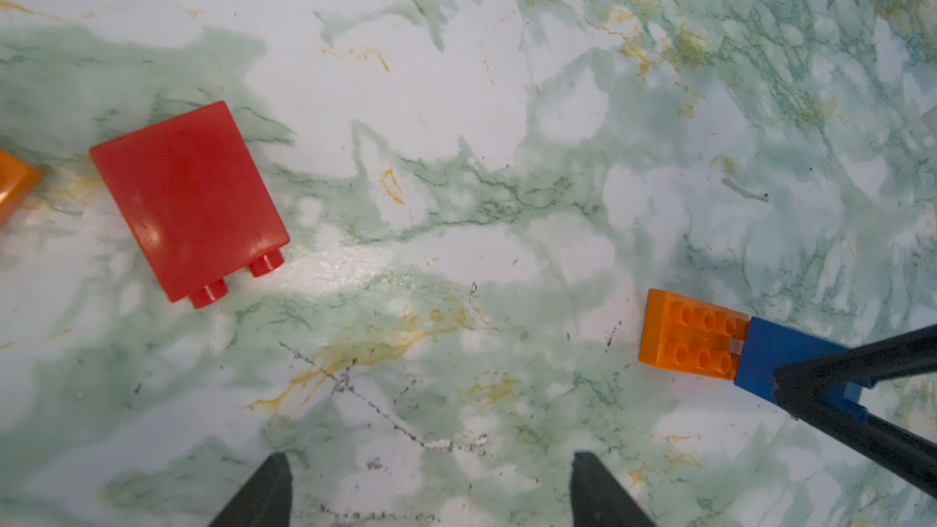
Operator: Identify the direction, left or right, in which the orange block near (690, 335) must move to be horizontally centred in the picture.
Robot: Left
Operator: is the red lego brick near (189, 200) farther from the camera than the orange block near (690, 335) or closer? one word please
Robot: Closer
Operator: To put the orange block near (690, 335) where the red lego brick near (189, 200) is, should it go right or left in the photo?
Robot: Left
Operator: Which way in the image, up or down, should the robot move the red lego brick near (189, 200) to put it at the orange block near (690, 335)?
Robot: Down
